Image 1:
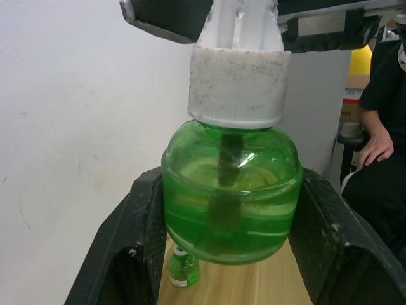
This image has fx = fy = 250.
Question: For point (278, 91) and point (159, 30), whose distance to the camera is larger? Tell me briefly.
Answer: It's point (159, 30).

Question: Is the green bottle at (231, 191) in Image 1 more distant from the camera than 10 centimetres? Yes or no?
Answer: No

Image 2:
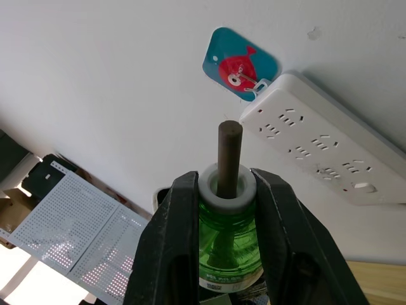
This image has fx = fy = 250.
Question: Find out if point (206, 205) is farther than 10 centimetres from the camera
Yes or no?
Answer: No

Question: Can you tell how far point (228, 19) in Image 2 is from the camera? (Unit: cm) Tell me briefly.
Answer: The depth is 18.7 centimetres.

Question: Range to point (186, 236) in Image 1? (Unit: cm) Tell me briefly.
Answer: About 7.3 centimetres.

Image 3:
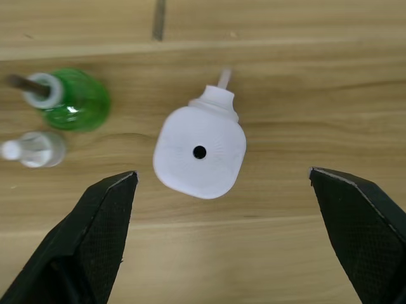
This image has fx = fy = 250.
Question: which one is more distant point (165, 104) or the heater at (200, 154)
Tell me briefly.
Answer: Point (165, 104) is further.

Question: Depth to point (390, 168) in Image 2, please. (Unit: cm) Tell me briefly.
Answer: It's 20.3 centimetres away.

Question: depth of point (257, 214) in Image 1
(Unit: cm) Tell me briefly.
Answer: Point (257, 214) in Image 1 sits about 6.6 centimetres away.

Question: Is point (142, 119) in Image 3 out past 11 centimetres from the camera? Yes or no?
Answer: Yes

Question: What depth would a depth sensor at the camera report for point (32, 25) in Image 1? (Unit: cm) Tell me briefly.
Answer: 26.2 centimetres, roughly.

